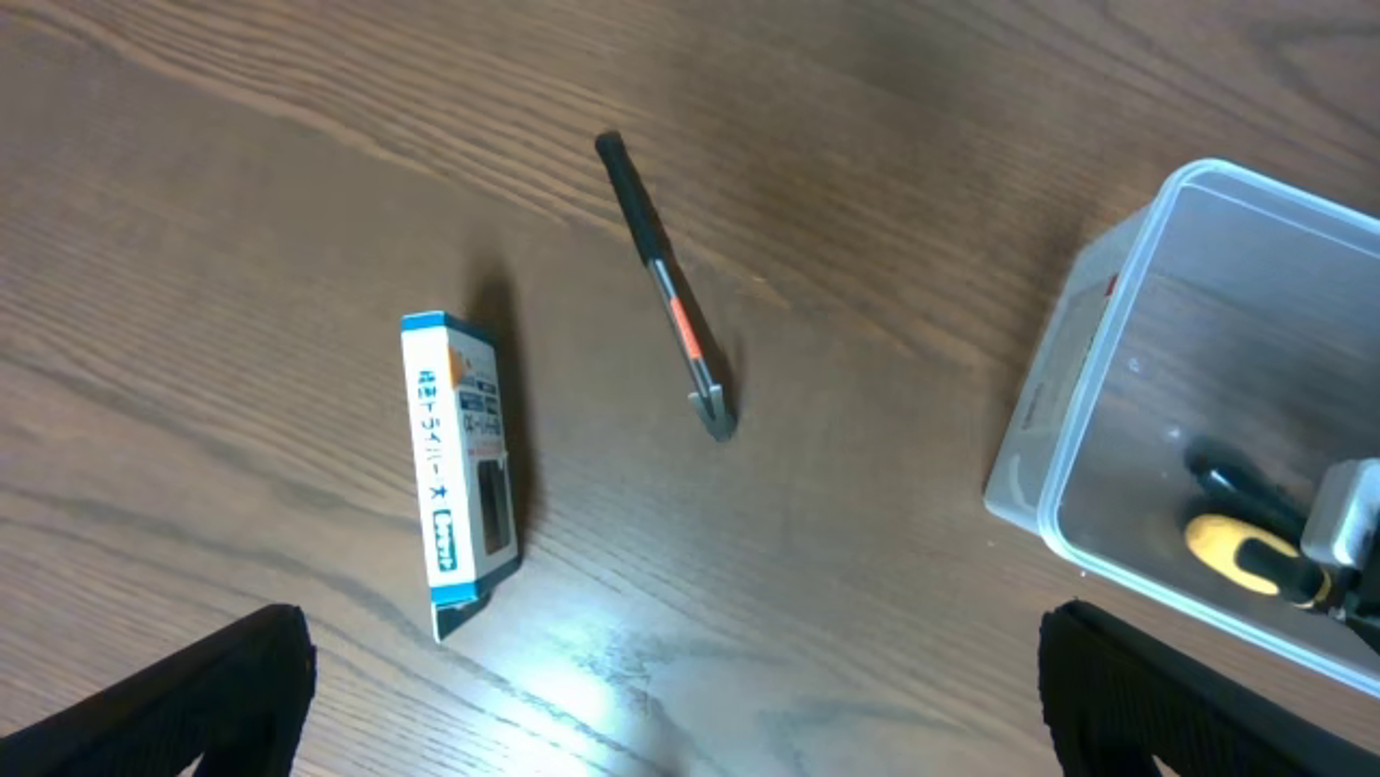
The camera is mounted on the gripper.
To tow the fat yellow-and-black handle further from the centre of the photo, which side of it should the rope be tied to, left or right?
A. right
B. left
Answer:
A
Which vertical rule-of-thirds line is the fat yellow-and-black handle nearer to: right or left?
A. left
B. right
Answer:
B
Would the blue-and-white box at (447, 348) be on the right or left hand side of a person looking over the camera's shoulder?
A. left
B. right
Answer:
A
